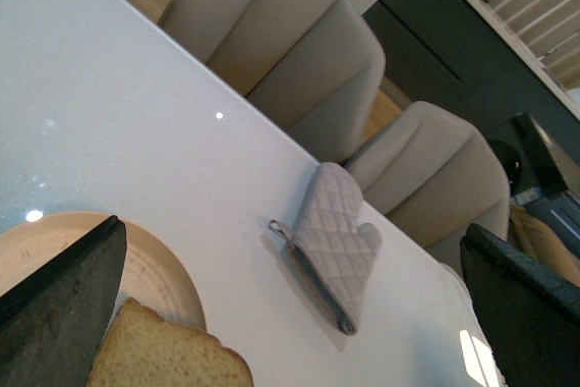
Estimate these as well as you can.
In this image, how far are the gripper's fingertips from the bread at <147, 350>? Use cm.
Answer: 30.7 cm
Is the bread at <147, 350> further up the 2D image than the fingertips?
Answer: no
